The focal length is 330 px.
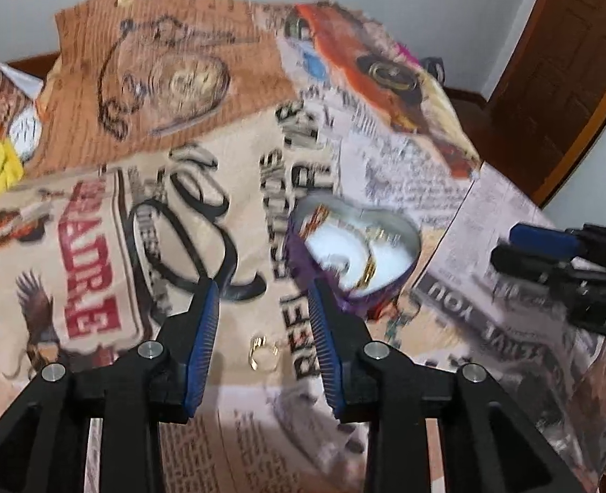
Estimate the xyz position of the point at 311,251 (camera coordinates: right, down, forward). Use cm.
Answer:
(0.5, 0.3, 21.0)

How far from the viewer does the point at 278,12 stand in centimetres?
63.9

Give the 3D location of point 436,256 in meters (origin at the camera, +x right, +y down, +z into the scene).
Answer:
(0.119, 0.011, 0.277)

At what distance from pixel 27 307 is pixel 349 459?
0.759ft

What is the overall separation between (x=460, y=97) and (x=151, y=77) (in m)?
2.13

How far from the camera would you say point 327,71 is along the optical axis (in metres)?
0.55

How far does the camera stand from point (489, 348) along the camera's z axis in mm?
223

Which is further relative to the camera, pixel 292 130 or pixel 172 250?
pixel 292 130

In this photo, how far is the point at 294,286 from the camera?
0.764 feet

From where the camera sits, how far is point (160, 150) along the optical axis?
1.280ft

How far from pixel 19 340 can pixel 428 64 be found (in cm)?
177.6

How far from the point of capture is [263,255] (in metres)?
0.25

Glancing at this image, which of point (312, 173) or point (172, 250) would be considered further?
point (312, 173)

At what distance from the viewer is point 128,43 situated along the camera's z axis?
38.5 centimetres

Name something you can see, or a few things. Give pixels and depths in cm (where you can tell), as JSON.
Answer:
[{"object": "purple heart-shaped tin", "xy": [377, 289], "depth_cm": 20.1}, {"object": "gold ring", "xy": [264, 350]}, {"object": "wooden door", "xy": [586, 36]}]

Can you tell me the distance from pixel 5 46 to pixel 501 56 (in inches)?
110.55

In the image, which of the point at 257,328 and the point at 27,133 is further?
the point at 27,133

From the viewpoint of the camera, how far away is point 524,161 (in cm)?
166.3
